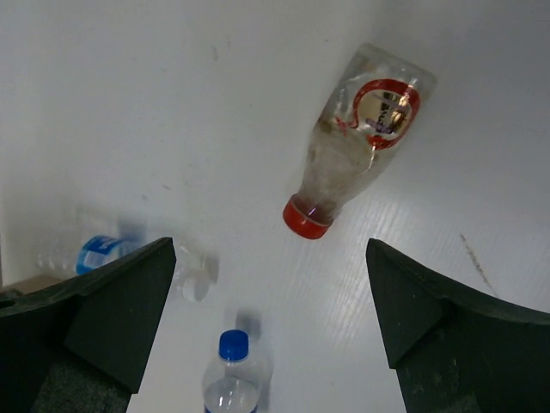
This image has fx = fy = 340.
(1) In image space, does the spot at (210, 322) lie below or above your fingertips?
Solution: below
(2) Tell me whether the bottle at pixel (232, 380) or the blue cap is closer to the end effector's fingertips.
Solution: the blue cap
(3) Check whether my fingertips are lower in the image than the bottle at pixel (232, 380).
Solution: no
